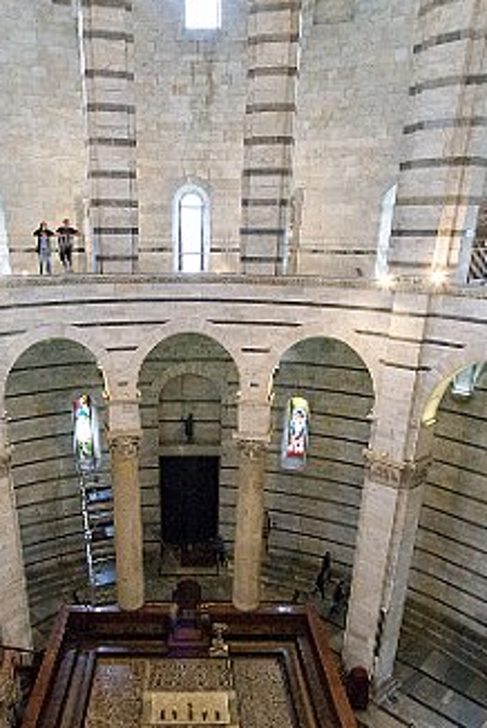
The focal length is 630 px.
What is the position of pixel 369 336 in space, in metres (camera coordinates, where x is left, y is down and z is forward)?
(-2.37, -0.45, 12.50)

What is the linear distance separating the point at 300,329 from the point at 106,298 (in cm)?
396

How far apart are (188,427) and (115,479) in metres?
4.20

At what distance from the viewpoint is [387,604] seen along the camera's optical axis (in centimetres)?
1272

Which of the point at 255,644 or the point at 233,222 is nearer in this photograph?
the point at 255,644

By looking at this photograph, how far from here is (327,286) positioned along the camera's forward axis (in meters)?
12.8

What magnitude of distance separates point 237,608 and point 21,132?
1285cm

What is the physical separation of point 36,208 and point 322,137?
7.59m

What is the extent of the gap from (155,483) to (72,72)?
11.0 meters

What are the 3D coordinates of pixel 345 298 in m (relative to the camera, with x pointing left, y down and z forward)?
(-1.91, -1.19, 12.67)

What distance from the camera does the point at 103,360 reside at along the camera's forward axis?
12812 mm

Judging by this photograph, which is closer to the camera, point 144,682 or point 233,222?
point 144,682

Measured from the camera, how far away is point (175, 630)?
1339 cm

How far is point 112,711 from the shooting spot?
1164cm

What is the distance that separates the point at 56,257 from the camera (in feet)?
55.0

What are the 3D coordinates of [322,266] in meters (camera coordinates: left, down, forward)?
(-2.05, -2.48, 17.57)

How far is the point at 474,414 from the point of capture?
48.6ft

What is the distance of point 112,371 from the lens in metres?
12.9

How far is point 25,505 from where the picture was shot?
16045mm

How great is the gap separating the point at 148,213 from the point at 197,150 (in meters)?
2.05

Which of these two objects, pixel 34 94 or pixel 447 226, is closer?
pixel 447 226
